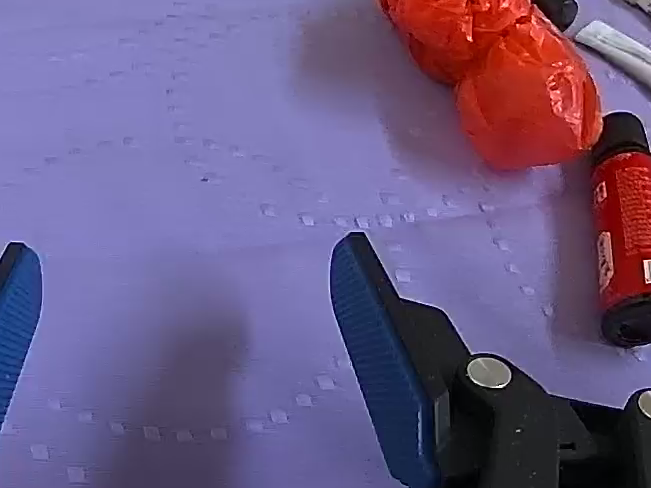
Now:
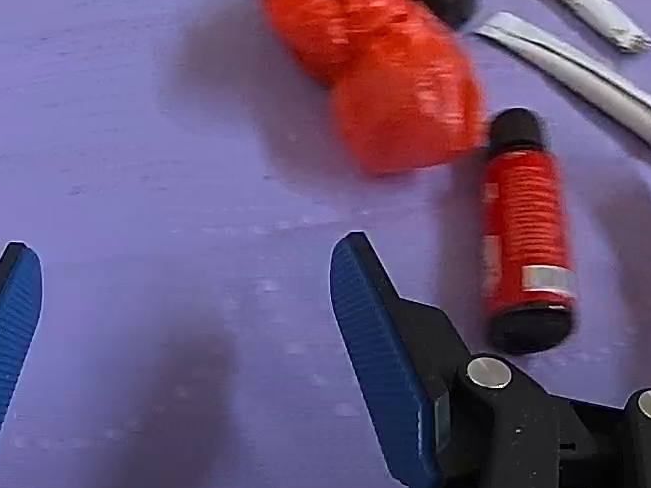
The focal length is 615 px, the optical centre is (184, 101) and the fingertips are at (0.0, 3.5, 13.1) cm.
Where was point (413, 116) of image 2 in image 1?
[541, 115]
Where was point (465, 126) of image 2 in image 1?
[585, 126]
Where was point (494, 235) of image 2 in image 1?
[607, 232]
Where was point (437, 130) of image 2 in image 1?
[564, 129]
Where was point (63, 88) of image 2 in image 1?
[182, 75]
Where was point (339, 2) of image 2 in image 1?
[469, 1]
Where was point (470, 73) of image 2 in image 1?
[588, 76]
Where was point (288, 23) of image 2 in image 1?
[420, 19]
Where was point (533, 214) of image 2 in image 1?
[644, 212]
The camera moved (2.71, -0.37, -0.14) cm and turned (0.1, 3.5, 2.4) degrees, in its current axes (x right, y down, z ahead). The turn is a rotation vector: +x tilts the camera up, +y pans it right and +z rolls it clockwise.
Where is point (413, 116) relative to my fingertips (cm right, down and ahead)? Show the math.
Same point in image 1: (541, 115)
Lens distortion: too large to triangulate
Depth ≈ 15.4 cm
Right of the camera ≈ 6.0 cm
Down from the camera ≈ 0.4 cm
From the fingertips = (right, down, depth) - fingertips = (6.0, 0.4, 15.4) - (0.0, 3.5, 13.1) = (6.0, -3.1, 2.3) cm
If I closed now, would that point be between the fingertips? no
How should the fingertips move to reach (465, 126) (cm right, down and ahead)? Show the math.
Same point in image 1: (585, 126)
Lens distortion: too large to triangulate
Depth ≈ 15.3 cm
Right of the camera ≈ 7.6 cm
Down from the camera ≈ 0.7 cm
From the fingertips = (right, down, depth) - fingertips = (7.6, 0.7, 15.3) - (0.0, 3.5, 13.1) = (7.6, -2.8, 2.2) cm
If I closed now, would that point be between the fingertips? no
